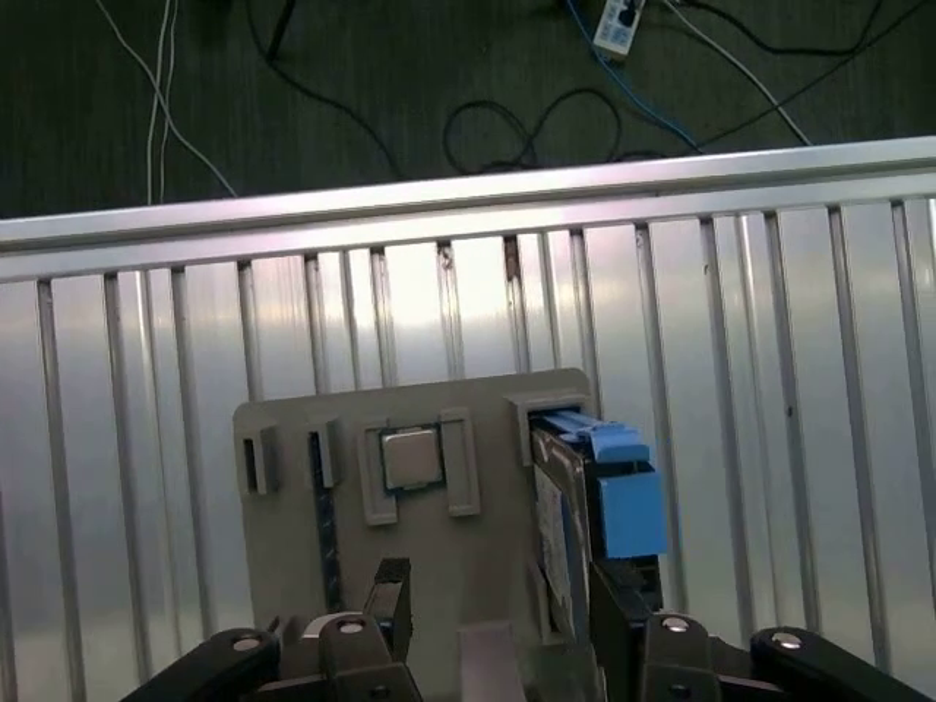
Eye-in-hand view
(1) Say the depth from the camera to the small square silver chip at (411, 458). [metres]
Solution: Maybe 0.326 m.
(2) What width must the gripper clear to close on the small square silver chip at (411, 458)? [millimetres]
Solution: The small square silver chip at (411, 458): about 31 mm.
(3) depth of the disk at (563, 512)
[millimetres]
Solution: It's 227 mm away.
